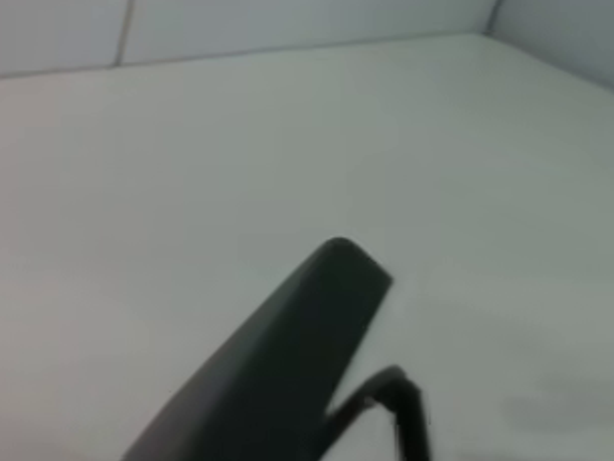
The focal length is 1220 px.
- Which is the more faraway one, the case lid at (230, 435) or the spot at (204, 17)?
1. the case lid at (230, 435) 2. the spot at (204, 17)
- 2
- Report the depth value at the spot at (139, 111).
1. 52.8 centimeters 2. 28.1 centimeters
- 1
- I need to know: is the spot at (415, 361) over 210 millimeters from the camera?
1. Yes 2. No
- 1
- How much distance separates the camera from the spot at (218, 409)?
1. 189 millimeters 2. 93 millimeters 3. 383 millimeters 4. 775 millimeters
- 1
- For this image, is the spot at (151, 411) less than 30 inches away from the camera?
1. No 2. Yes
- 2
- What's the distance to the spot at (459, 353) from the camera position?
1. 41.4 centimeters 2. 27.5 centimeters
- 1
